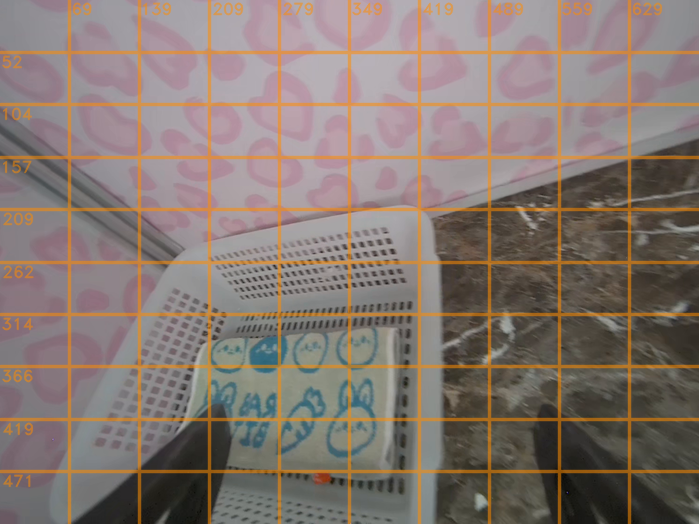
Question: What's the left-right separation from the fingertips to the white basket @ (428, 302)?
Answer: 4.2 cm right

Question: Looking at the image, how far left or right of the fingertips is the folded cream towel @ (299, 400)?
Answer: 8.0 cm left

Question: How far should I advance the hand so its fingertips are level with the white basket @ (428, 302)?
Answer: About 13.8 cm

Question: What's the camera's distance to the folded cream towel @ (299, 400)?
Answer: About 33.4 cm

